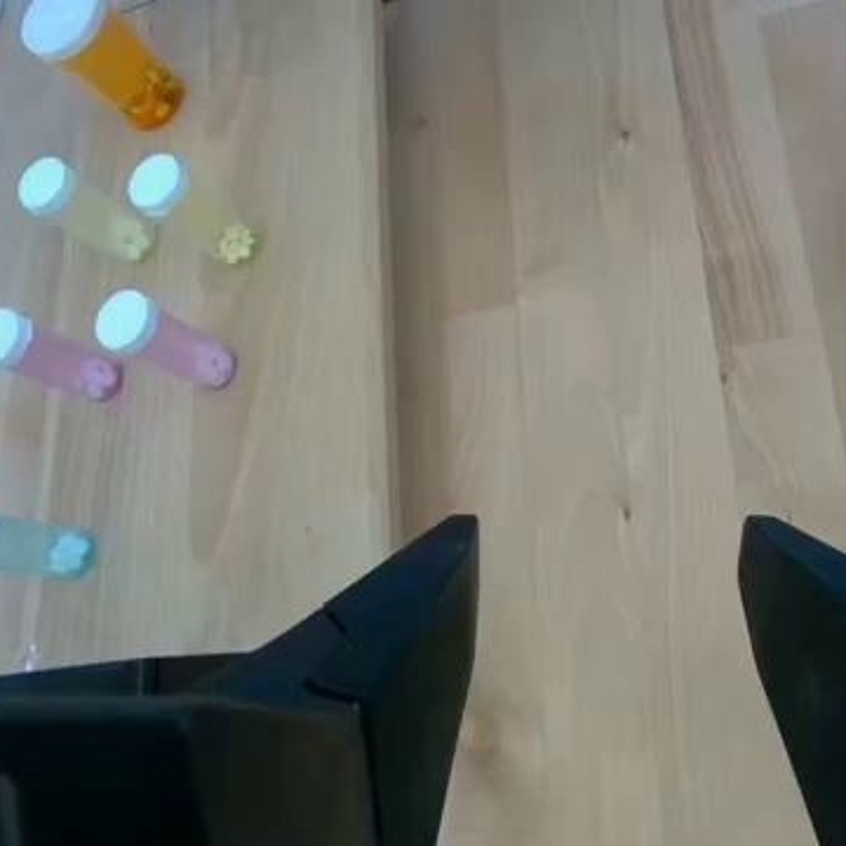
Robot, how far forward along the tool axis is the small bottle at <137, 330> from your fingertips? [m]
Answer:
0.210 m
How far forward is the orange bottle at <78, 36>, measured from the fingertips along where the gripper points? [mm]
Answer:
314 mm
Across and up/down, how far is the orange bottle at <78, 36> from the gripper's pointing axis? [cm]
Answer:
Left: 23.6 cm and up: 11.1 cm
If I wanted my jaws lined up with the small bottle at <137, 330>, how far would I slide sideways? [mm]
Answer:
Left: 176 mm
